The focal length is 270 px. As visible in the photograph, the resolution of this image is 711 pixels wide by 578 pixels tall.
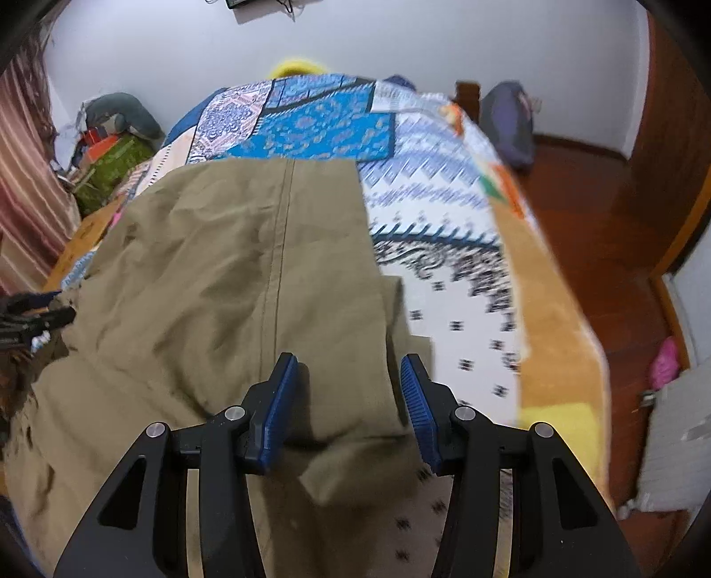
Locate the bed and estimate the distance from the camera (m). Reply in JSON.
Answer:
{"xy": [445, 214], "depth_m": 0.205}

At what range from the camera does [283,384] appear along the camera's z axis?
9.7 cm

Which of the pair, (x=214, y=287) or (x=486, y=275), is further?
(x=486, y=275)

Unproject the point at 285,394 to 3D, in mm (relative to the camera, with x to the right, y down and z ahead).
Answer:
(-23, 37, 96)

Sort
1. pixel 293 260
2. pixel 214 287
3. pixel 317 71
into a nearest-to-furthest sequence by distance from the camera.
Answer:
pixel 214 287 → pixel 293 260 → pixel 317 71

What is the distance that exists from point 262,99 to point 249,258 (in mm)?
534

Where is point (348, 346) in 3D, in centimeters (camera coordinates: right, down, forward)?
(0.0, 2.6, 13.7)

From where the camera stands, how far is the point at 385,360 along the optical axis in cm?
13.0

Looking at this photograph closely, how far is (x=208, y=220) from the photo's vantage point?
7.54 inches

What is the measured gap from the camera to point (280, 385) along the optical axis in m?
0.10

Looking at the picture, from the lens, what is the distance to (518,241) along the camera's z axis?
0.22 meters

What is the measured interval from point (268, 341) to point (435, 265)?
12.0 cm

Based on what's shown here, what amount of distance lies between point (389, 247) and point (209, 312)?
13.0 cm

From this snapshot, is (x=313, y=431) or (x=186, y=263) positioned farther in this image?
(x=186, y=263)

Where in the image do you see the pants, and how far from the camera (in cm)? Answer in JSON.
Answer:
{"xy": [213, 276], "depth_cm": 15.9}

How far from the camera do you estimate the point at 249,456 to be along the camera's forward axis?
63 mm

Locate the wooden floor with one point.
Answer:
(591, 187)

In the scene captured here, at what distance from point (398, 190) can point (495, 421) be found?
0.19m

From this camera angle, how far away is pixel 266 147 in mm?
335

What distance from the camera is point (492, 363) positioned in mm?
144
